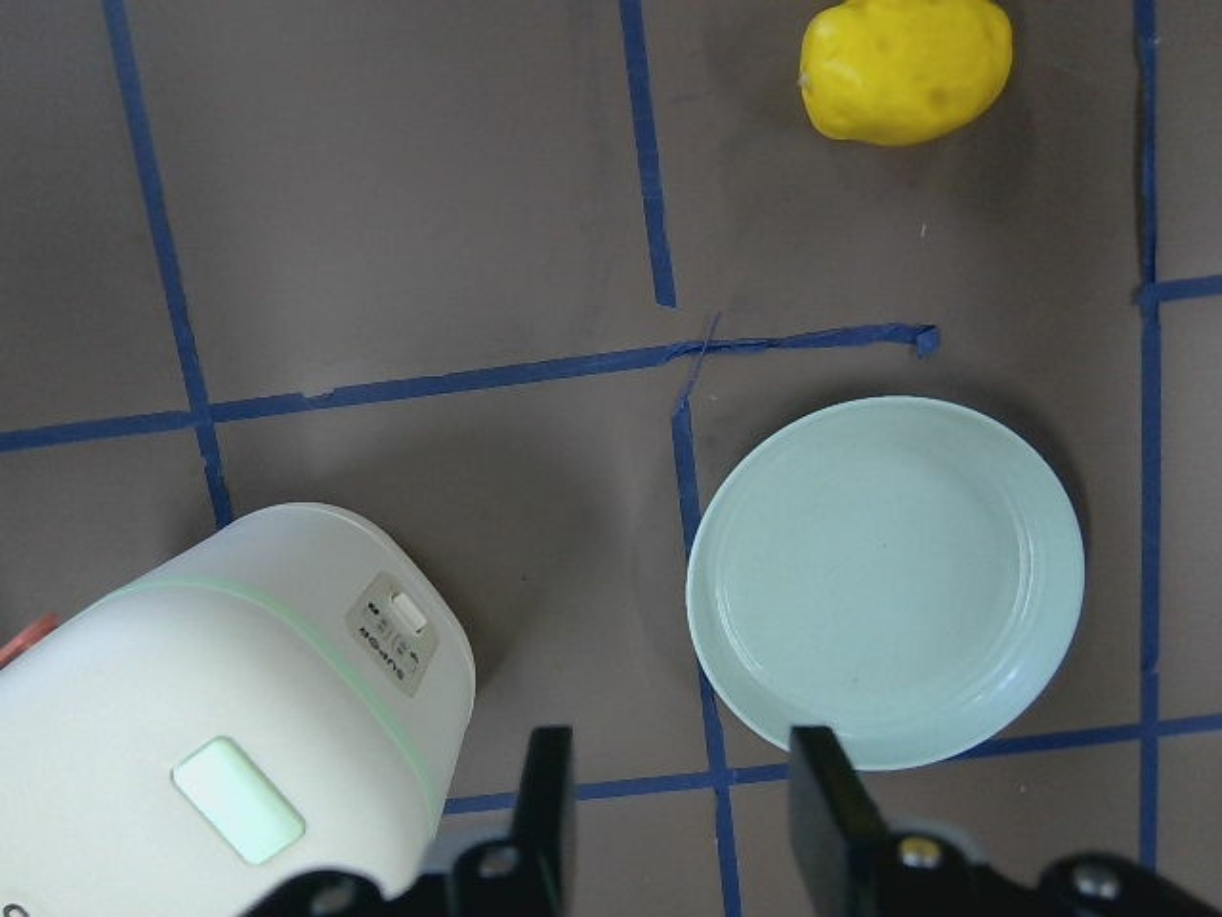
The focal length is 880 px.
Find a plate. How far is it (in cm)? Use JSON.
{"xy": [888, 568], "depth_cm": 45.1}
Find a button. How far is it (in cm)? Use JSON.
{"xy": [413, 619], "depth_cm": 39.1}
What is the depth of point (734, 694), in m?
0.452
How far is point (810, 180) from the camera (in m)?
0.420
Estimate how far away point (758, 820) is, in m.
0.493
